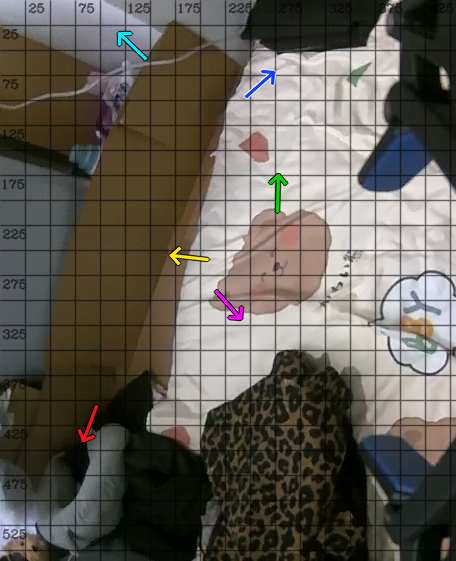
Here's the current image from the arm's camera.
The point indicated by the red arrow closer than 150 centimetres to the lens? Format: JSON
{"estimate": true}
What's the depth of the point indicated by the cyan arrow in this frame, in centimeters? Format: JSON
{"estimate_cm": 67.4}
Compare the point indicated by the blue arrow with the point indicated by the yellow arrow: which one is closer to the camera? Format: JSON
{"estimate": "point indicated by the blue arrow"}
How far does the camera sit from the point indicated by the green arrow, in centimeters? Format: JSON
{"estimate_cm": 65.7}
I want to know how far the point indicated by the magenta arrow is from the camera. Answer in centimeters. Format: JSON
{"estimate_cm": 65.1}
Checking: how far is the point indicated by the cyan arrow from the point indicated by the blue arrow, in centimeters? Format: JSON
{"estimate_cm": 32.6}
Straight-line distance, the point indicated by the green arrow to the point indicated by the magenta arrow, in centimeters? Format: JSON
{"estimate_cm": 25.0}
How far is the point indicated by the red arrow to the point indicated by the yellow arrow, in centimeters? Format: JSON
{"estimate_cm": 44.8}
